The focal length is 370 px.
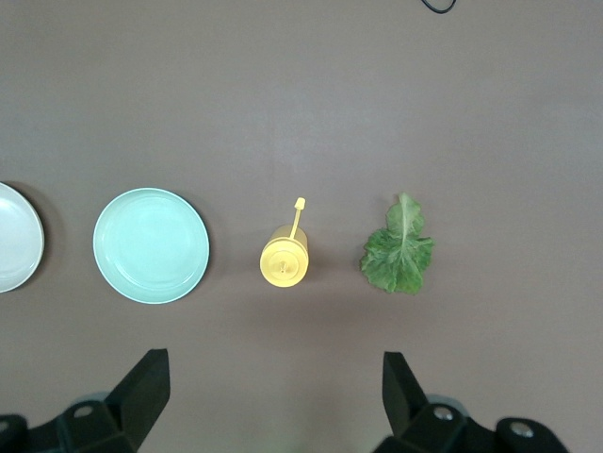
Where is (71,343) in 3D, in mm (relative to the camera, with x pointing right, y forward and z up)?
(-428, 664, -213)

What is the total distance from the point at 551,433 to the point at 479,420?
693 millimetres

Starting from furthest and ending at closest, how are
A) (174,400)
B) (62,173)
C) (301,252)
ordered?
(174,400) > (62,173) > (301,252)

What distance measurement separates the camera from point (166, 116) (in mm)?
609

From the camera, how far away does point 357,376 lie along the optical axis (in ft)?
2.159

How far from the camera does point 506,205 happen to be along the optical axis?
0.614m

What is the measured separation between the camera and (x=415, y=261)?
614 millimetres

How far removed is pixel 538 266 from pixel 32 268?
2.878 feet

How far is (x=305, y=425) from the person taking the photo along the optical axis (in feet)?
2.207

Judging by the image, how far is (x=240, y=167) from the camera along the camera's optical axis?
0.617 meters

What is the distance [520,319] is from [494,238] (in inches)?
6.09

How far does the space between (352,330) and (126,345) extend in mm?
412

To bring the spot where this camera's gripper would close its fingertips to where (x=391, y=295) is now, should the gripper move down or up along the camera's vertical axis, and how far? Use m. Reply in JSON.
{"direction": "down", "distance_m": 0.059}

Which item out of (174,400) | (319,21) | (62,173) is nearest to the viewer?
(319,21)

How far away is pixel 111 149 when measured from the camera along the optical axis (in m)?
0.618

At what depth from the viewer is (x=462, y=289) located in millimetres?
634

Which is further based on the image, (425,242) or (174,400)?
(174,400)

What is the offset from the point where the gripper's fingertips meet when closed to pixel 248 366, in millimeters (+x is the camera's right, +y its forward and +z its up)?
(-90, 497, -192)

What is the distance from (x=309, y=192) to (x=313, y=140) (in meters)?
0.086

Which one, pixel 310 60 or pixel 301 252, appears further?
pixel 310 60

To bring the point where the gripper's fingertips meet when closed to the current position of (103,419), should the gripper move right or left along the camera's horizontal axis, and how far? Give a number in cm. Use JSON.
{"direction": "left", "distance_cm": 4.7}

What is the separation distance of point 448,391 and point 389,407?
0.611m

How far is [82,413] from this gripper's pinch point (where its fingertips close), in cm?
8.0

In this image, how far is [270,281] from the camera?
471 millimetres

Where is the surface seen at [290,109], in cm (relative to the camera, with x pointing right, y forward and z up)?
(-2.2, 60.3, 19.7)

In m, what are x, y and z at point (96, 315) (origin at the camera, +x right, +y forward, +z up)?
(-0.376, 0.656, -0.159)

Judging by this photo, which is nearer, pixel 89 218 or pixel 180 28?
pixel 180 28
